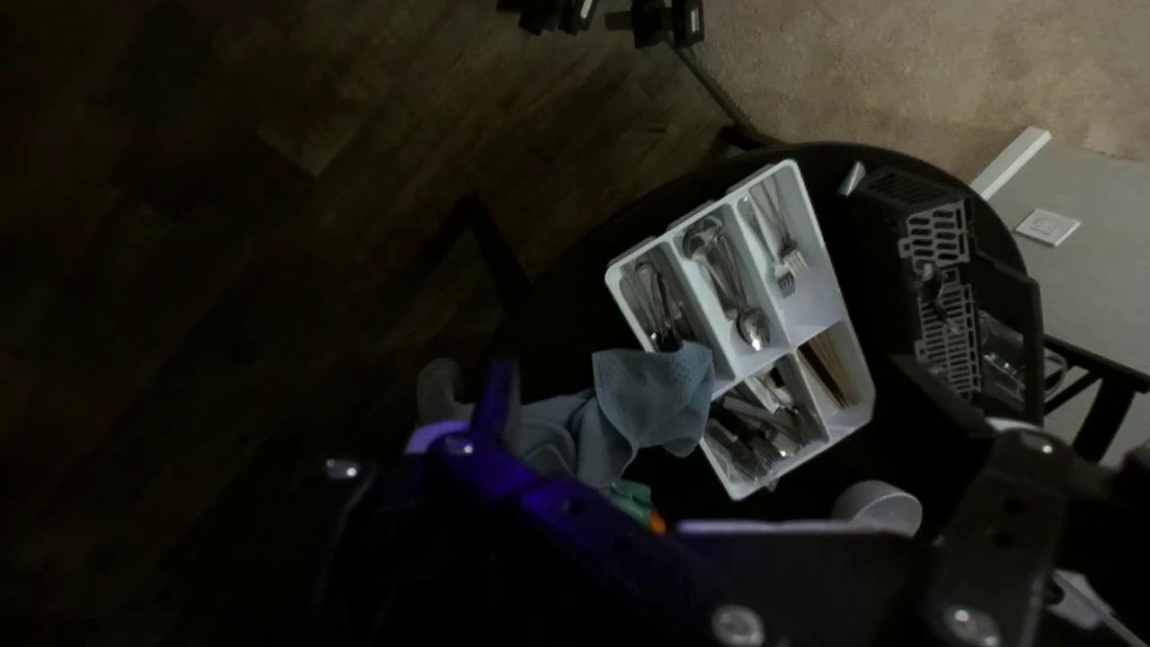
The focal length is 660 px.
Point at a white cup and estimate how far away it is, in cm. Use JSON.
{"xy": [879, 508], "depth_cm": 120.6}
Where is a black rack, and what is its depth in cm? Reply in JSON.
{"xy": [943, 287], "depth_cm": 85.2}
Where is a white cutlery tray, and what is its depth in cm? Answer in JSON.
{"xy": [790, 333], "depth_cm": 90.2}
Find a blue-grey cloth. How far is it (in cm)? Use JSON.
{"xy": [650, 396], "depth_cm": 88.8}
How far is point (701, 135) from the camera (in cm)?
141.5
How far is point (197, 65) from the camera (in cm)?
112.8
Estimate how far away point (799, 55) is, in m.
1.40
